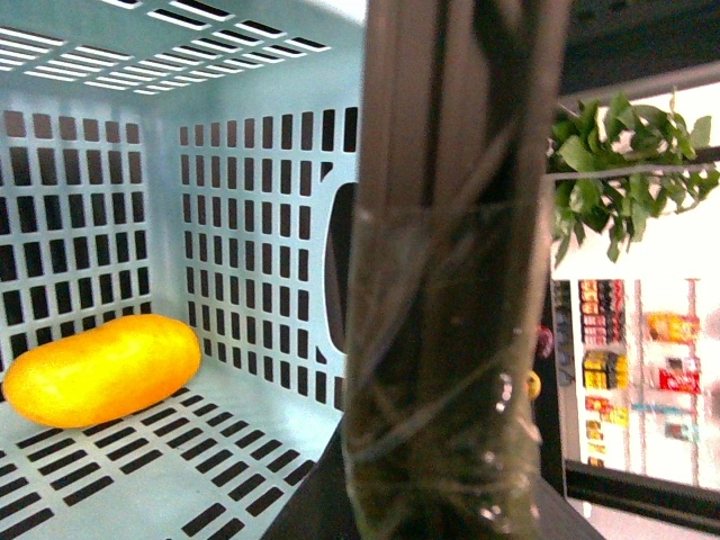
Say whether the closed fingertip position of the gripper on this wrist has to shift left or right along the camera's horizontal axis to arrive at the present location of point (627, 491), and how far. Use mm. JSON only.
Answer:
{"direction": "right", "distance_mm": 36}

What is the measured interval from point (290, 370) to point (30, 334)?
0.161 m

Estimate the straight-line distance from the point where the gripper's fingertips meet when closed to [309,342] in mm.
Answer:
199

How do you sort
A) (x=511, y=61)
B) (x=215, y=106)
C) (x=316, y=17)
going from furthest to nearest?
(x=215, y=106) > (x=316, y=17) > (x=511, y=61)

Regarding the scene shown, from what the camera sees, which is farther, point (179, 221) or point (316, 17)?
point (179, 221)

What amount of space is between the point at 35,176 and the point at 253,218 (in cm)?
12.5

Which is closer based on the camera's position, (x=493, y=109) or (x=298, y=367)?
(x=493, y=109)

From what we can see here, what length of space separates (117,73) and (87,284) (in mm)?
141

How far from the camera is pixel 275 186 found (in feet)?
0.925

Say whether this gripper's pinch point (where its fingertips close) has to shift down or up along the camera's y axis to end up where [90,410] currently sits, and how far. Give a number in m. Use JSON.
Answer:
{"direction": "down", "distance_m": 0.067}

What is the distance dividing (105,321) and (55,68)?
0.158 meters

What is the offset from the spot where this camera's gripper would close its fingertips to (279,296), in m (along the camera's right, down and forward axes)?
(-0.064, -0.005, 0.197)

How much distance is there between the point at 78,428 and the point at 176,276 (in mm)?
117

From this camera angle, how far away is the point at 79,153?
0.944 feet

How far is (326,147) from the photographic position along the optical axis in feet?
0.874

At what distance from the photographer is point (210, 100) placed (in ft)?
0.883

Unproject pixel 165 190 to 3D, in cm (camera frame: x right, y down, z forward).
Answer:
(-14.2, -6.2, 32.6)

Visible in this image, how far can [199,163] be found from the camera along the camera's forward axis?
11.78 inches

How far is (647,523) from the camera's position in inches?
2.86

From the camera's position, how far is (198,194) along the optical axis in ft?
0.985

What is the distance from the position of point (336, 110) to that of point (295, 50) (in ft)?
0.140

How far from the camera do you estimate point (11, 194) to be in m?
0.246

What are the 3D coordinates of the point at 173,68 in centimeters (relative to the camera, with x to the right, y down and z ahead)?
(-8.7, -9.7, 20.7)

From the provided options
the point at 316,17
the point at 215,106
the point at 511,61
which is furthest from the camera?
the point at 215,106

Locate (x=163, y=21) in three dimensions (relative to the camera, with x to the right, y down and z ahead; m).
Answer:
(-0.068, -0.088, 0.155)

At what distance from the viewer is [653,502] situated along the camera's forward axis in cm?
7.1

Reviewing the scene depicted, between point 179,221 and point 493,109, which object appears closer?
point 493,109
